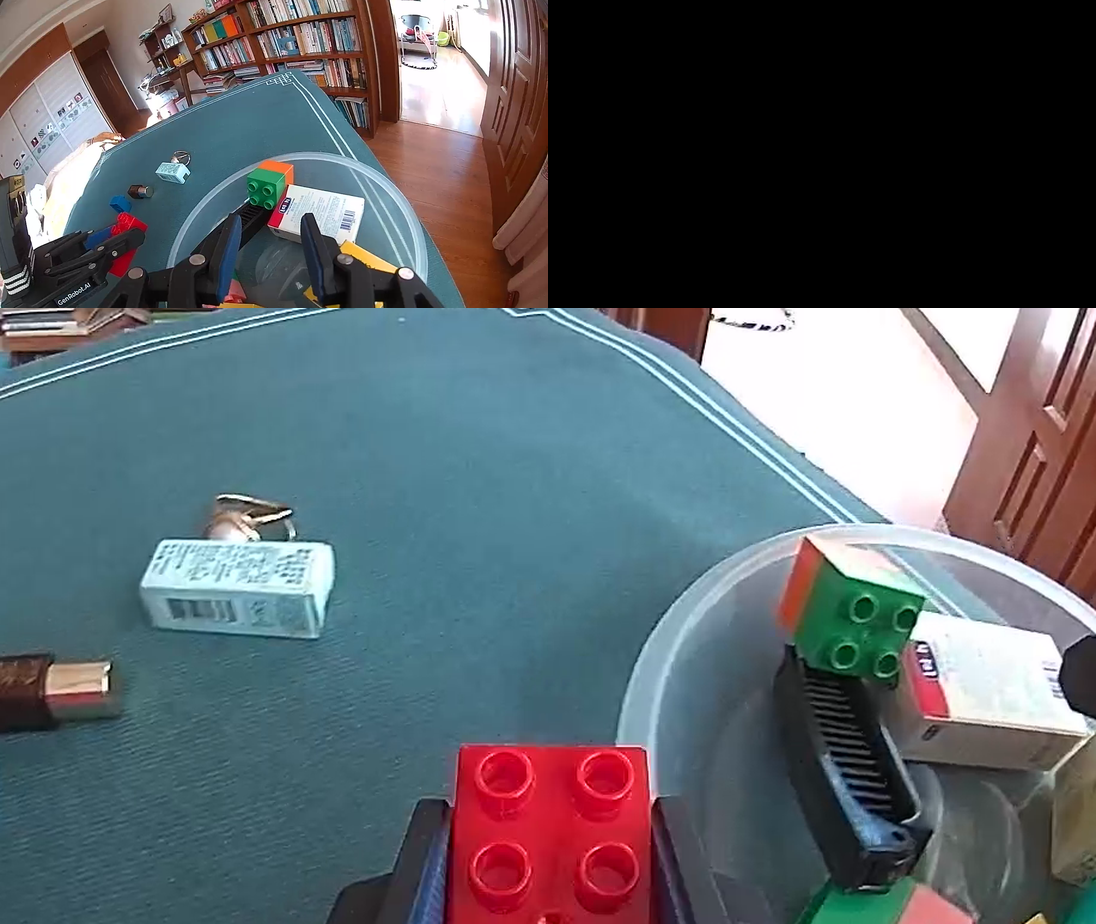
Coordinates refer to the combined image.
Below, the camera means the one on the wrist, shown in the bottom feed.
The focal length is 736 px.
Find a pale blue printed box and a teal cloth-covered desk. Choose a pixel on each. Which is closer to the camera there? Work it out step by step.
Pale blue printed box: at (235, 589), depth ≈ 22.3 cm
Teal cloth-covered desk: at (436, 505), depth ≈ 30.1 cm
Compare the depths: 22.3 < 30.1
Answer: pale blue printed box
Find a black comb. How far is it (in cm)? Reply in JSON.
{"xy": [849, 779], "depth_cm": 16.8}
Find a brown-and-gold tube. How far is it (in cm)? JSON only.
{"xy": [38, 691], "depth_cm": 19.0}
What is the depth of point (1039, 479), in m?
1.171
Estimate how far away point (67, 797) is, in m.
0.186
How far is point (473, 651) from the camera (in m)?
0.243
